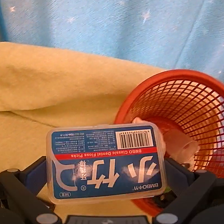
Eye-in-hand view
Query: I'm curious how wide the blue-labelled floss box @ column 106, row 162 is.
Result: 5 centimetres
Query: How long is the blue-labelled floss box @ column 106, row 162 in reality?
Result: 7 centimetres
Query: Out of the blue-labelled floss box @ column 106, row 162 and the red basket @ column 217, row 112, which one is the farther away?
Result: The red basket
